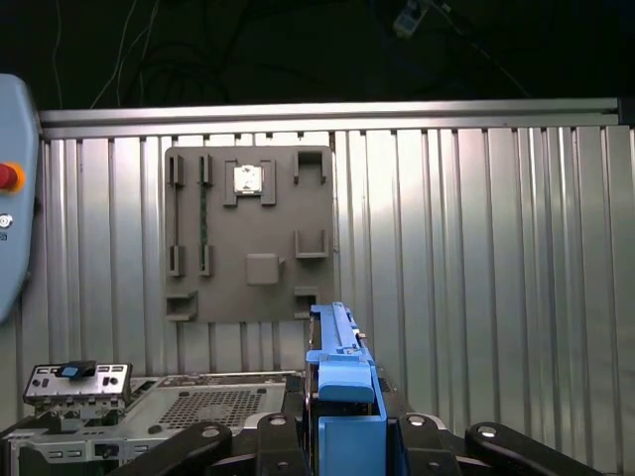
deeper of the point at 614,276 and the point at 47,77:
The point at 47,77
the point at 162,69 range from camera:
134.0 centimeters
Distance (the point at 47,348, the point at 47,77):
124.8 centimeters
the point at 37,128 distance from lens:
46.3 centimeters
the point at 438,109 z-depth:
50.7 centimeters
